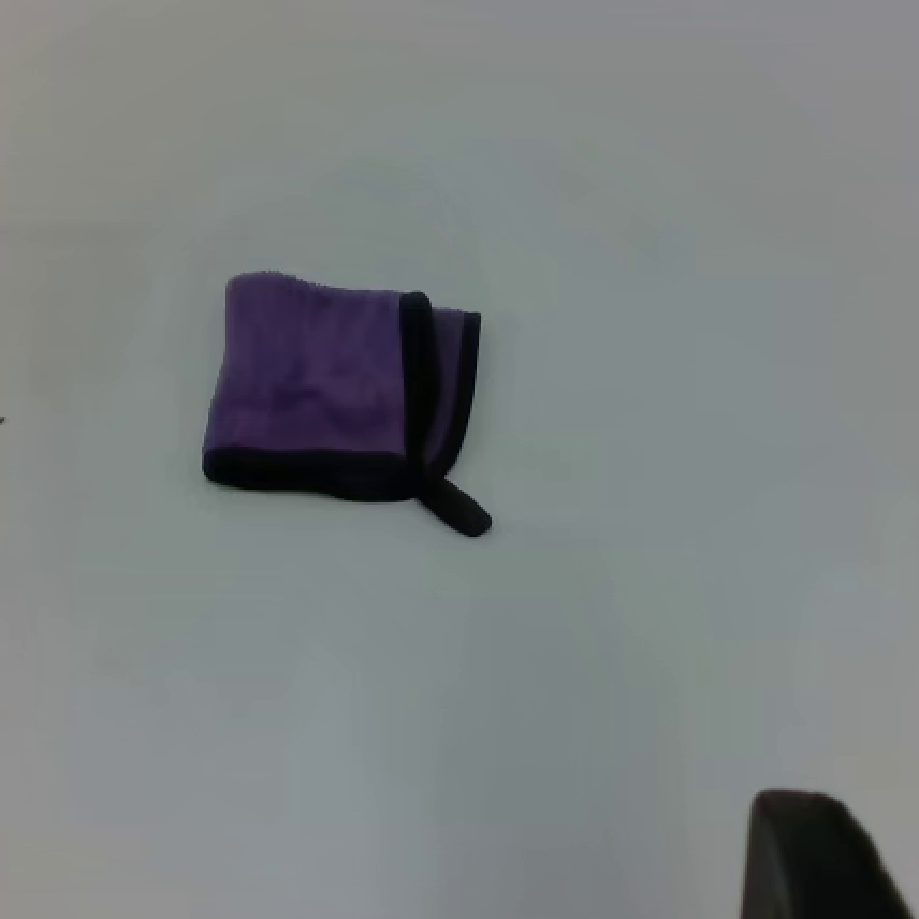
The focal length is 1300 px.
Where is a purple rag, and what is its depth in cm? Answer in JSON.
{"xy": [346, 385], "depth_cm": 58.3}
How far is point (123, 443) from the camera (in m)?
0.581
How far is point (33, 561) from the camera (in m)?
0.548
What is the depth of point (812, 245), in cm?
65.5
